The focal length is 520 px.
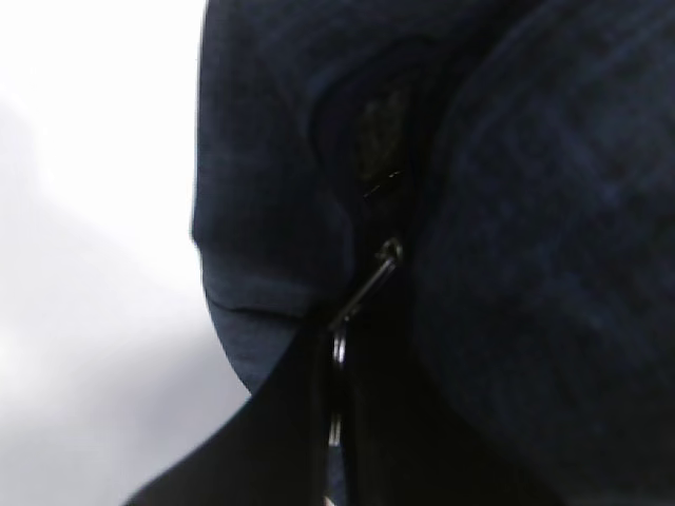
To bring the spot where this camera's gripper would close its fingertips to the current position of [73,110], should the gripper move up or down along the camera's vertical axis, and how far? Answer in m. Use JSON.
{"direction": "up", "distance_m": 0.092}

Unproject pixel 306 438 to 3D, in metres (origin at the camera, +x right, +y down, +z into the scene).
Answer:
(-0.005, 0.027, 0.070)

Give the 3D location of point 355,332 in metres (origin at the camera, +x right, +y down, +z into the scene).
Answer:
(0.003, 0.019, 0.101)

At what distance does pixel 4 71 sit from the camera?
0.950 ft

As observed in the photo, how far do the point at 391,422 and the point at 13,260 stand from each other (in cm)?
22.7

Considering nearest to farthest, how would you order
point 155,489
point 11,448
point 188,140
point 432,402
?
point 155,489
point 432,402
point 11,448
point 188,140

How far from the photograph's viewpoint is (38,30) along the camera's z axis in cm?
30.5

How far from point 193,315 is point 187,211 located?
0.05 meters

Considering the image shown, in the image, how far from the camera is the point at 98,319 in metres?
0.23

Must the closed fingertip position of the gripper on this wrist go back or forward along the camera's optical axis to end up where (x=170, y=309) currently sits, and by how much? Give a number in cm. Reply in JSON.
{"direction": "forward", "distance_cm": 10.8}

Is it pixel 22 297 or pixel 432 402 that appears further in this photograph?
pixel 22 297

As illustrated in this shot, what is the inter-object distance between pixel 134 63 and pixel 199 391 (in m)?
0.19

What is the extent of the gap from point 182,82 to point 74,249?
0.11m

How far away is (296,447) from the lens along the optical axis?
67 millimetres

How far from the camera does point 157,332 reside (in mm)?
224

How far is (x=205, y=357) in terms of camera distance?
22.0cm

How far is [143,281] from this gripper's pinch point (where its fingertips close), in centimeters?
14.4

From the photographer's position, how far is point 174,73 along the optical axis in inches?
11.59

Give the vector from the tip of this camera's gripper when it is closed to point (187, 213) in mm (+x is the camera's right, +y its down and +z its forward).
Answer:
(-73, -36, 132)

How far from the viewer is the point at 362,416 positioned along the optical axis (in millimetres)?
75

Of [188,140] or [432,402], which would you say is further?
[188,140]

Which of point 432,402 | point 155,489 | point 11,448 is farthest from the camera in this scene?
point 11,448

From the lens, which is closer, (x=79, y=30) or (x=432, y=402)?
(x=432, y=402)

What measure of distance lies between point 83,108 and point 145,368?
0.492ft

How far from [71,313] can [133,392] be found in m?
0.05

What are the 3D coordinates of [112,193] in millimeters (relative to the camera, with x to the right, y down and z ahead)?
(-112, -20, 256)

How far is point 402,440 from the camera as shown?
0.07 meters
